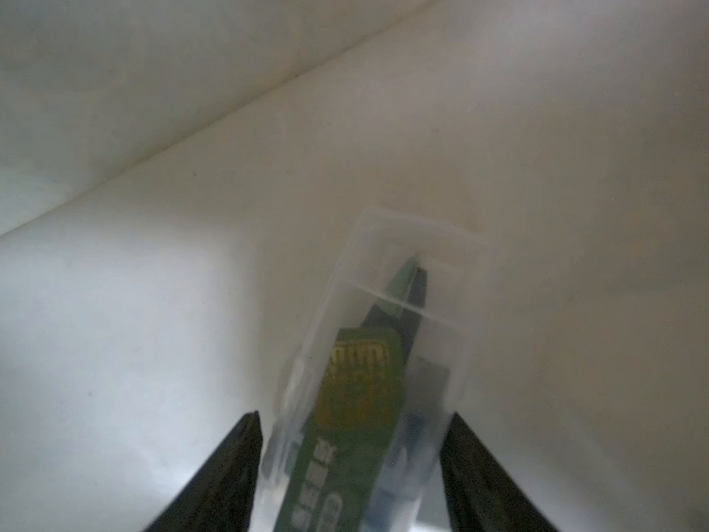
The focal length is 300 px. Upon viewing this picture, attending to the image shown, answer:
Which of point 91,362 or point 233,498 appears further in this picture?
point 91,362

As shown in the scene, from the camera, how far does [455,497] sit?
85 mm

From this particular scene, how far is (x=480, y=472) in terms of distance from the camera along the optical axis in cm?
7.2

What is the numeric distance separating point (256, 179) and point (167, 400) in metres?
0.083

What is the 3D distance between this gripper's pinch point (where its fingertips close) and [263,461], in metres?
0.027

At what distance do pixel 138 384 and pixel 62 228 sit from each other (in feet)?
0.217

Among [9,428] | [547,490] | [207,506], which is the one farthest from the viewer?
[9,428]

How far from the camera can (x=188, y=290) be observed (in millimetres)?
109

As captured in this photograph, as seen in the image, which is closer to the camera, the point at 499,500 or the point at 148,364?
the point at 499,500

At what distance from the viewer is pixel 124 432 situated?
4.25 inches

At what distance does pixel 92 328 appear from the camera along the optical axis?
0.111m

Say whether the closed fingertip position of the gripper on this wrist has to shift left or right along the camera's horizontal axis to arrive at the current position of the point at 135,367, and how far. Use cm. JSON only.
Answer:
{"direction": "left", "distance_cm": 7.9}

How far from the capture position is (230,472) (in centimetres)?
7.1

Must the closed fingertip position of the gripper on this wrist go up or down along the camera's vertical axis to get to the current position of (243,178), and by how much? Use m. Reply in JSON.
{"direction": "up", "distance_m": 0.079}

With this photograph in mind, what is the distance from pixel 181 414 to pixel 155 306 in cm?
3.8

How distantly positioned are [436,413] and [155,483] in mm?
103

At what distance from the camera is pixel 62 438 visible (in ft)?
0.360

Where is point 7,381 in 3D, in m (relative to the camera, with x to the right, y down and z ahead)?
(-0.136, 0.042, 0.111)

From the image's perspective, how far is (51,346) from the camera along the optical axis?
0.364 ft

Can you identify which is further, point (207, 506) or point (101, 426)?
point (101, 426)

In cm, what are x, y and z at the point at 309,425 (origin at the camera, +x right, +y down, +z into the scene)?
(-1.2, 3.9, 7.9)

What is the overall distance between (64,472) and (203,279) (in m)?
0.087

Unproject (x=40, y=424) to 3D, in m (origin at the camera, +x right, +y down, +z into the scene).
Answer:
(-0.121, 0.057, 0.111)

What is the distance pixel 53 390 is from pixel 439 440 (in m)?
0.143

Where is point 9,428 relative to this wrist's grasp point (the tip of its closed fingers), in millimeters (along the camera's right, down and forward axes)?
(-131, 10, 15)

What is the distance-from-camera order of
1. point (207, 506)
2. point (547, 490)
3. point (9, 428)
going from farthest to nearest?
1. point (9, 428)
2. point (547, 490)
3. point (207, 506)

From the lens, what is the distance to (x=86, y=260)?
0.368 ft
